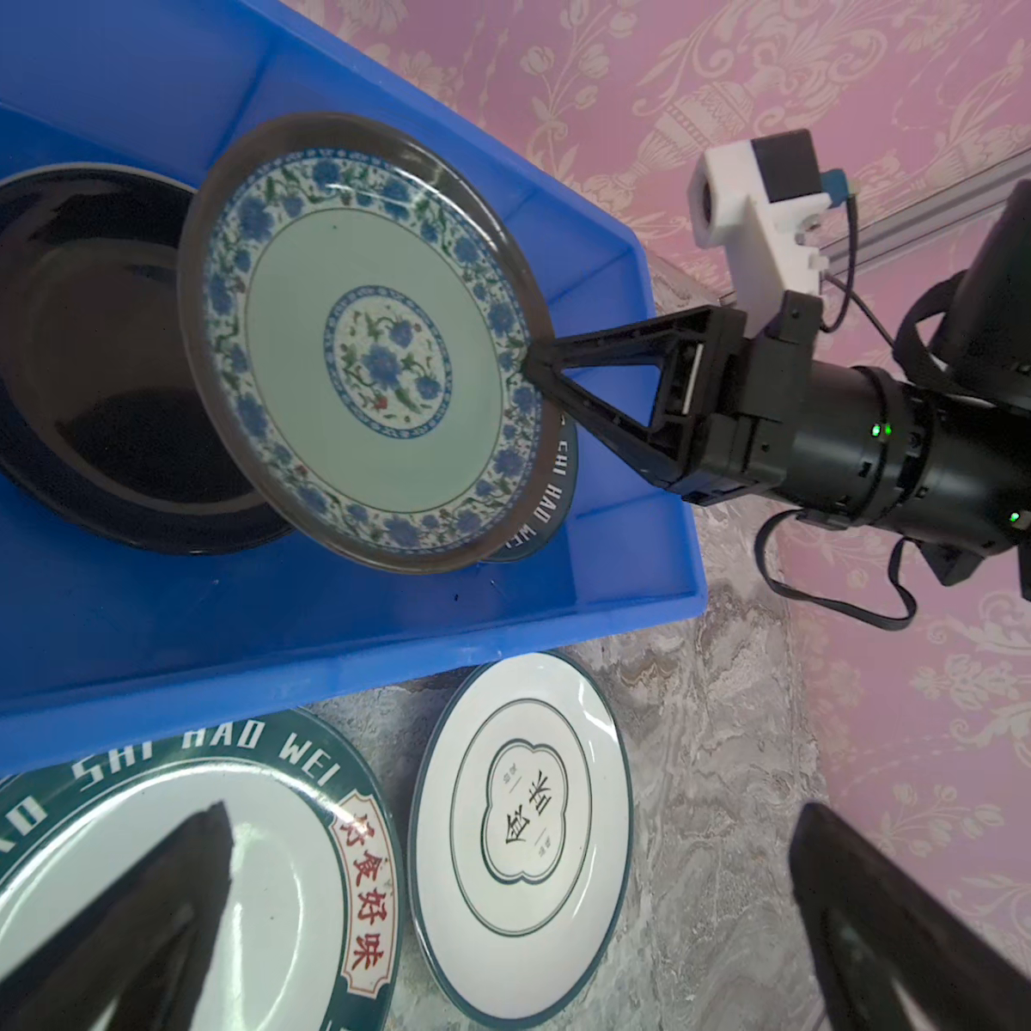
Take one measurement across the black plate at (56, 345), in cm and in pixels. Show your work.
Actual size ≈ 13.5 cm
Opposite edges: (32, 171), (141, 546)
Size in pixels = sqrt((141 - 32)^2 + (546 - 171)^2) = 391 px
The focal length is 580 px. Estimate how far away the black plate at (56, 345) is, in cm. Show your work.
Depth = focal length * actual size / size in pixels = 580 * 13.5 / 391 = 20.0 cm
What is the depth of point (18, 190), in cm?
20.6
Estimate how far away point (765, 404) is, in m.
0.199
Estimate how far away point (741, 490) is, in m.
0.224
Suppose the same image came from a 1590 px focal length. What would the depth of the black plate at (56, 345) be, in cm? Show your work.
Depth = focal length * actual size / size in pixels = 1590 * 13.5 / 391 = 54.9 cm
